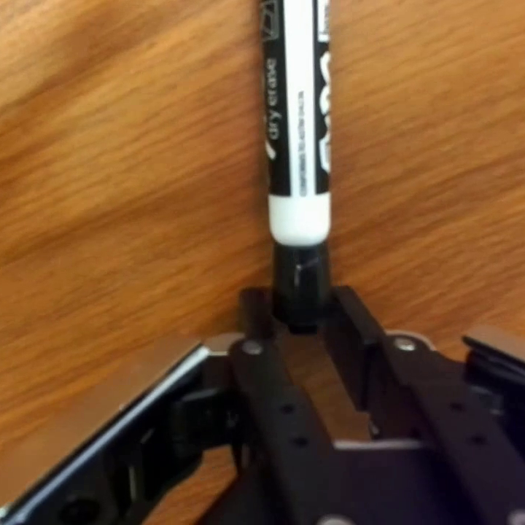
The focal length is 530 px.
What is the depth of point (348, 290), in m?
0.162
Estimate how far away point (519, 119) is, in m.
0.162
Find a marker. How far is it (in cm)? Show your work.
Position in the image: (304, 122)
Opposite edges: (267, 164), (329, 163)
Size in the image = √((329 − 267)² + (164 − 163)²) = 62 px
True size ≈ 1.7 cm
Distance = focal length × true size ÷ size in the image = 530 × 1.7 ÷ 62 = 14.5 cm
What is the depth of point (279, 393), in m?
0.105
